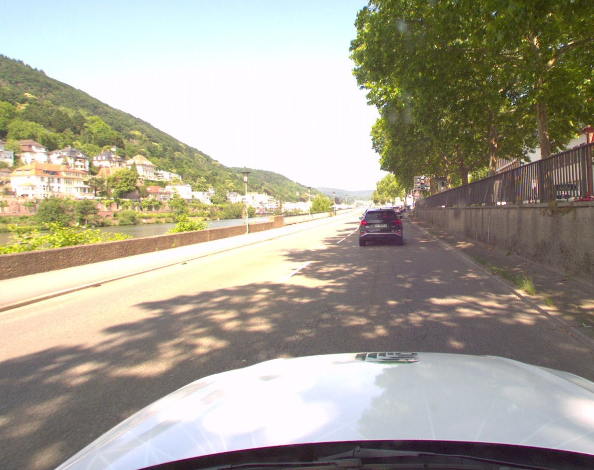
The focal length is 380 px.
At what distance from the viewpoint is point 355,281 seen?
7.93 meters

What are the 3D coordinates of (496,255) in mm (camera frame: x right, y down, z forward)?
(5574, 617, 9903)

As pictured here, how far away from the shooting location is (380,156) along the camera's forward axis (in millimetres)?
44294

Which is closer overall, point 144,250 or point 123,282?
point 123,282

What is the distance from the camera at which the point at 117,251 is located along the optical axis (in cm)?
1573

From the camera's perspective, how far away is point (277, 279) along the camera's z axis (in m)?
8.66

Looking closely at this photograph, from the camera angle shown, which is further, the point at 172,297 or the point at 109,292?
the point at 109,292

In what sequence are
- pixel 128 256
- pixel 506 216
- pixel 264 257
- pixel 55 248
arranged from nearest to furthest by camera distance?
pixel 506 216 < pixel 264 257 < pixel 55 248 < pixel 128 256

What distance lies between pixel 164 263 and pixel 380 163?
3400 centimetres

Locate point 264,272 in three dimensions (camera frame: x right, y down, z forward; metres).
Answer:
(-0.69, 0.90, 9.92)

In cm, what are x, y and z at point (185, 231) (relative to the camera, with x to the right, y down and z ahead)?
(-561, -27, 2214)

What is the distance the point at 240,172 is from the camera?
2749cm

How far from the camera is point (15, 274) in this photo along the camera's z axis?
1196 cm

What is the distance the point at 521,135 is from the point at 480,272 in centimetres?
2592

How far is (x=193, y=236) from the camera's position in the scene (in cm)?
2084

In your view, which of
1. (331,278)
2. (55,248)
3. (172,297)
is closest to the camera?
(172,297)

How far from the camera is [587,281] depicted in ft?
18.7

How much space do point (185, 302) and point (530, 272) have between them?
6.68 metres

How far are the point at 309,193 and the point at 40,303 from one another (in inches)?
1577

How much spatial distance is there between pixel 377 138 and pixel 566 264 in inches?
1589

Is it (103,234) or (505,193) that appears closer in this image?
(505,193)

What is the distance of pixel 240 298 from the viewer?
23.4ft

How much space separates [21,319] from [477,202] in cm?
1356
